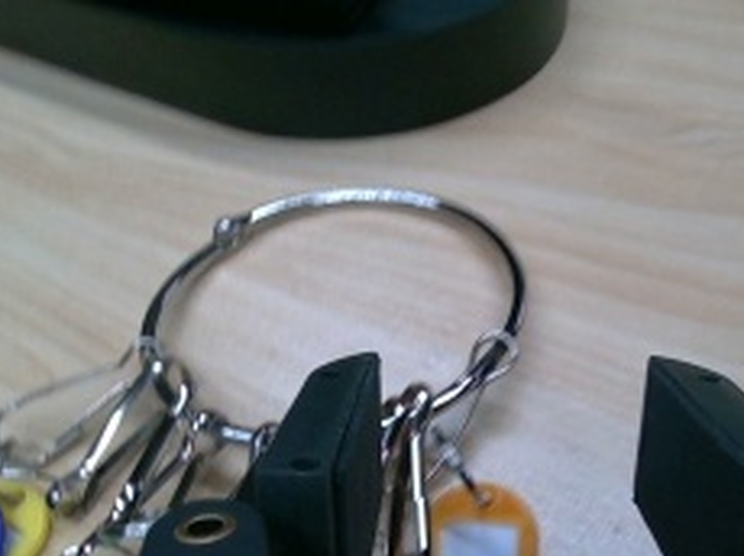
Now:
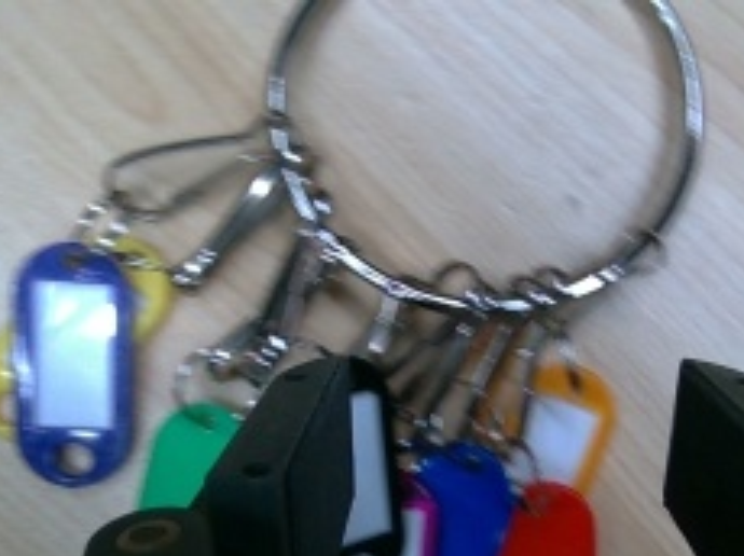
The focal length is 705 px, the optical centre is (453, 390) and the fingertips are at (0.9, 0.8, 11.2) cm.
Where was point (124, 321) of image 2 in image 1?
out of view
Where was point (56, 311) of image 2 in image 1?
out of view
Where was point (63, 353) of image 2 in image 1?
out of view
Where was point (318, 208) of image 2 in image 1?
[183, 392]
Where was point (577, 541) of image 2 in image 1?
out of view
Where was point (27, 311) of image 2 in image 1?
out of view
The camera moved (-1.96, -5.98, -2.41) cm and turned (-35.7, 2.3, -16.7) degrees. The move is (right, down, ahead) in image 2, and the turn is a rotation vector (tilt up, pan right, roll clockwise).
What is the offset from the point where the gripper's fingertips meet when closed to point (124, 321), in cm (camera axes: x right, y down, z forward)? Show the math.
Same point in image 1: out of view, so can't triangulate
Depth ~ 13.3 cm
Right of the camera = (x - centre x) * depth / focal length = (124 - 453) * 13.3 / 705 = -6.2 cm
Down from the camera = (y - centre y) * depth / focal length = (321 - 390) * 13.3 / 705 = -1.3 cm
Offset = (right, down, depth) - fingertips = (-6.2, -1.3, 13.3) - (0.9, 0.8, 11.2) = (-7.1, -2.1, 2.1) cm
Between the fingers? no
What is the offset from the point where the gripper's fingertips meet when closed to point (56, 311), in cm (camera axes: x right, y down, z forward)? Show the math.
Same point in image 1: out of view, so can't triangulate
Depth ~ 13.0 cm
Right of the camera = (x - centre x) * depth / focal length = (56 - 453) * 13.0 / 705 = -7.3 cm
Down from the camera = (y - centre y) * depth / focal length = (311 - 390) * 13.0 / 705 = -1.5 cm
Offset = (right, down, depth) - fingertips = (-7.3, -1.5, 13.0) - (0.9, 0.8, 11.2) = (-8.2, -2.3, 1.8) cm
Between the fingers? no
